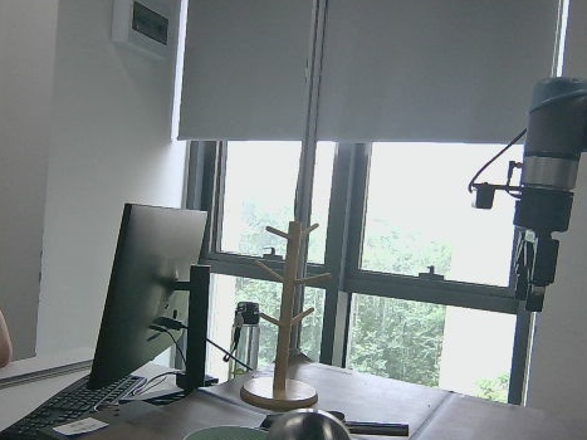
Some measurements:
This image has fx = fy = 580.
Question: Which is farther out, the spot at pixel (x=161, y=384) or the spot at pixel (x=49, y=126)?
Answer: spot at pixel (x=49, y=126)

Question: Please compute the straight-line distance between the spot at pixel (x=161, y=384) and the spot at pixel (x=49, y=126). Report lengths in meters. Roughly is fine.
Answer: 1.3

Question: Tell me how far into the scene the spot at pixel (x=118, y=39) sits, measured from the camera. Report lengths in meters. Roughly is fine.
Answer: 2.6

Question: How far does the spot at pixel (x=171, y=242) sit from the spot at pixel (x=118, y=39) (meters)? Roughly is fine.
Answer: 1.7

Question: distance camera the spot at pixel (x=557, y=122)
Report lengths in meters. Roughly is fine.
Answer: 0.8

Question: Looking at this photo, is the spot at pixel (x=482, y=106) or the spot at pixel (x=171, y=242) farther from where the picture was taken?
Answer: spot at pixel (x=482, y=106)

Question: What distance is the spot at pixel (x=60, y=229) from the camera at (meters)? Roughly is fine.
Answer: 2.3

